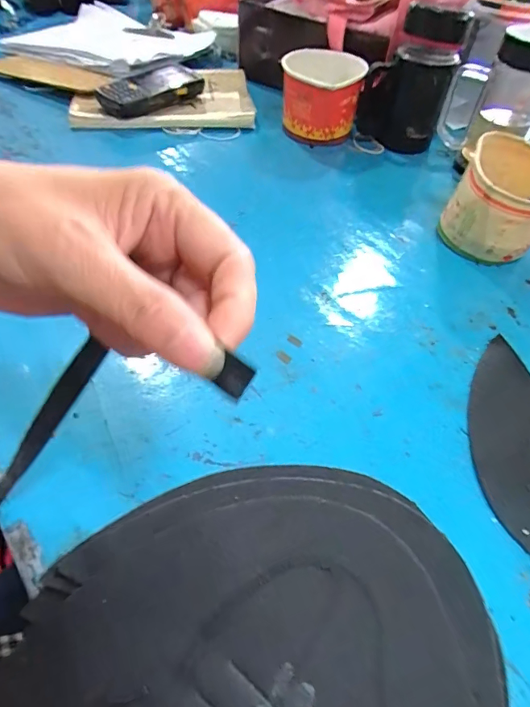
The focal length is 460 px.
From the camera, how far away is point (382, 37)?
0.69 metres

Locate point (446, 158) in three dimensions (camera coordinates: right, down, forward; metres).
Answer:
(0.257, -0.276, 0.651)

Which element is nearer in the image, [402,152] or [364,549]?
[364,549]

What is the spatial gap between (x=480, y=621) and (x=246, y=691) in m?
0.11

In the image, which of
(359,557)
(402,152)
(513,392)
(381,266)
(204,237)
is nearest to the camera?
(204,237)

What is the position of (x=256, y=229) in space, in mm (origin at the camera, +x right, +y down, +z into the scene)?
(-9, -137, 506)

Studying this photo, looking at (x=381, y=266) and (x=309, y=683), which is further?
(x=381, y=266)

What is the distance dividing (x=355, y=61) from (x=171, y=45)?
1.506 ft

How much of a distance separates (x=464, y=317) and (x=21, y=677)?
0.41 meters

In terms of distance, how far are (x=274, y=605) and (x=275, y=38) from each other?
3.070 ft

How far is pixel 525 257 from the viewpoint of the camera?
19.86 inches

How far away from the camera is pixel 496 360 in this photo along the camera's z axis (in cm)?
39.9

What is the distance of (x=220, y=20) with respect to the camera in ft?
3.00

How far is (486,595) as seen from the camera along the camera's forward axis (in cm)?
27.1

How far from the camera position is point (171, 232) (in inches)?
6.43

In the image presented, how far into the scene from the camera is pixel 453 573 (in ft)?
0.72

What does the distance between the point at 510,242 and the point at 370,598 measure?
391 mm

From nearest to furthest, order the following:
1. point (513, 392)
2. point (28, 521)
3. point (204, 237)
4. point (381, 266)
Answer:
point (204, 237) → point (28, 521) → point (513, 392) → point (381, 266)

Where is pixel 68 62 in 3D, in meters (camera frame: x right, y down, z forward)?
(-0.306, -0.455, 0.719)

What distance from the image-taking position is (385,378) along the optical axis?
1.227 feet

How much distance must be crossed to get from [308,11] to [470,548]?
0.81 metres

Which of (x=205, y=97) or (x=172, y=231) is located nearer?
(x=172, y=231)

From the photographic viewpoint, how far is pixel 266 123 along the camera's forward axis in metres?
0.68
